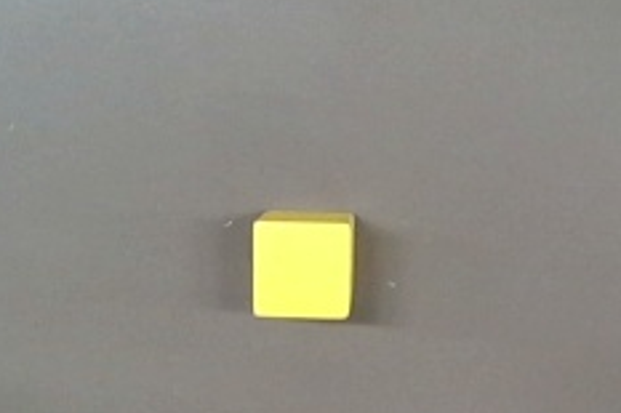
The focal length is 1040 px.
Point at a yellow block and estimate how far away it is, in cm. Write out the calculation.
Location: (302, 251)
Opposite edges: (303, 214), (303, 318)
Apparent span = 318 - 214 = 104 px
Physical span: about 5.3 cm
Distance from the camera = focal length * physical span / apparent span = 1040 * 5.3 / 104 = 53.0 cm
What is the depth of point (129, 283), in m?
0.578
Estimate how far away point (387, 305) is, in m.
0.576
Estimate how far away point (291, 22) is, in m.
0.549
